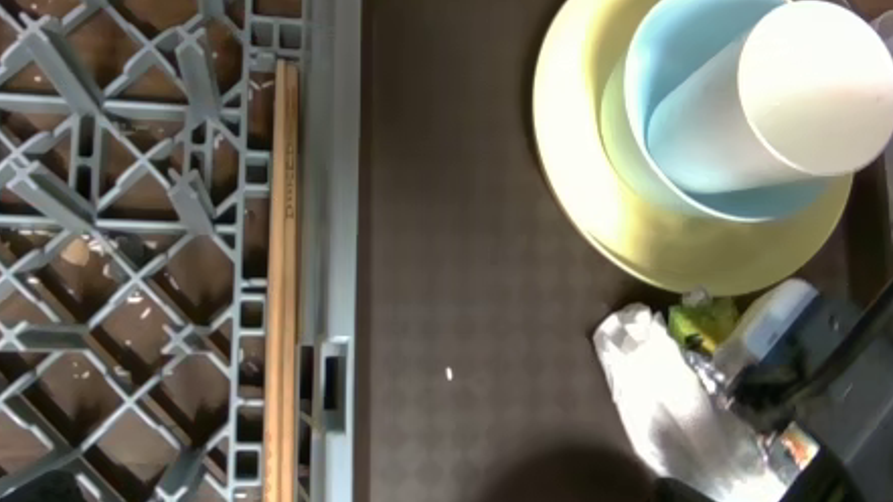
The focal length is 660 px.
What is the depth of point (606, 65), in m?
0.347
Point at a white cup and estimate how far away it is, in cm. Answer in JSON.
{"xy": [778, 116], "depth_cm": 26.6}
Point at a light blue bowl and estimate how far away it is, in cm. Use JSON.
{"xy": [711, 11], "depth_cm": 31.6}
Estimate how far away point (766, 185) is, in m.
0.293
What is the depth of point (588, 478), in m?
0.330
